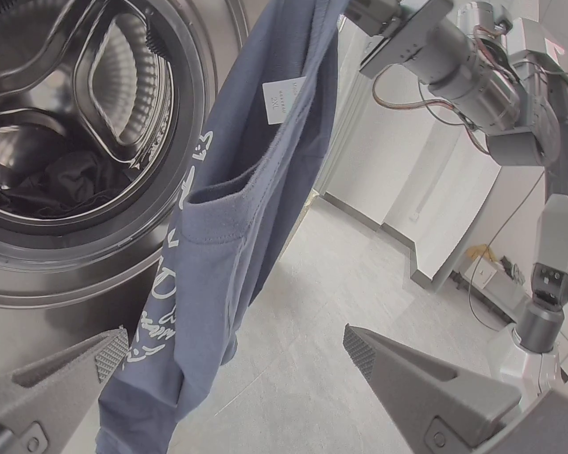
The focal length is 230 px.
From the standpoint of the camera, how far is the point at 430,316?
1259 millimetres

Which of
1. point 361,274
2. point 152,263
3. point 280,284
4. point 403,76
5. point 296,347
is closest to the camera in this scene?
point 152,263

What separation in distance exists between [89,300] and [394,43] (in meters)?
0.46

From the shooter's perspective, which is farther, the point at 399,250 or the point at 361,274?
the point at 399,250

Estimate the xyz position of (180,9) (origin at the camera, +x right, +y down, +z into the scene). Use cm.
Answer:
(-8.7, -21.3, 15.0)

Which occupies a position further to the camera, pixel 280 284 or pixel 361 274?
pixel 361 274

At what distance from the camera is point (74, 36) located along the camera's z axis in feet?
0.69

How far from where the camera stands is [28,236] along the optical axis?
0.17m

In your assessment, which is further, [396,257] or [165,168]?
[396,257]

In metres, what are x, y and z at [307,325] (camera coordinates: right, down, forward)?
(0.089, 0.335, 0.770)

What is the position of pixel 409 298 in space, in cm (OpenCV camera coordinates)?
(78.0, 42.9, 133.6)

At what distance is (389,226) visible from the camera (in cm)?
241.5

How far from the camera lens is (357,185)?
90.13 inches

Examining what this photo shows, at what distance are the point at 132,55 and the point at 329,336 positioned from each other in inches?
38.45

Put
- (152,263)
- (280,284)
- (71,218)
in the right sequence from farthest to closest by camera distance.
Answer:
(280,284)
(152,263)
(71,218)

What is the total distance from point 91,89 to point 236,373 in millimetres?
711

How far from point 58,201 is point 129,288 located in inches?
6.86

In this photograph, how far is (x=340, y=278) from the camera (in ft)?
3.85

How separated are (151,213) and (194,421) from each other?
16.64 inches

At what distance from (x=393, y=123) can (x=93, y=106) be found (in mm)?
2316

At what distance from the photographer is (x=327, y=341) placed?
2.449 feet

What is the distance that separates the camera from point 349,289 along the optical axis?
1115 mm

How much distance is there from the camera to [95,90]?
303 millimetres
